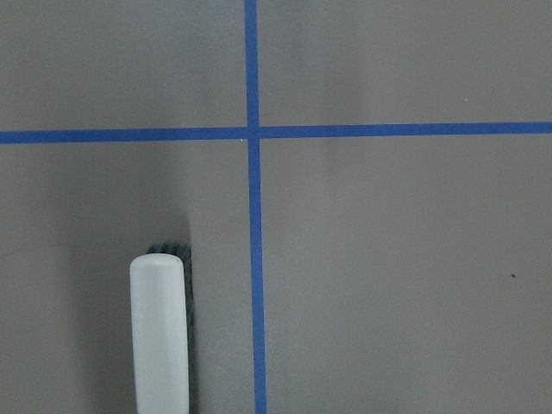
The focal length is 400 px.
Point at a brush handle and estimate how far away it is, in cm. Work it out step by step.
Position in the image: (158, 297)
Edge pixels: (133, 335), (186, 333)
Span in the image = sqrt((186 - 133)**2 + (335 - 333)**2) = 53 px
Physical span ~ 3.7 cm
Distance from the camera = focal length * physical span / span in the image = 400 * 3.7 / 53 = 27.9 cm
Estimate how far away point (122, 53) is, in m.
0.324
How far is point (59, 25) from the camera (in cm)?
31.9
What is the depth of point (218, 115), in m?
0.332
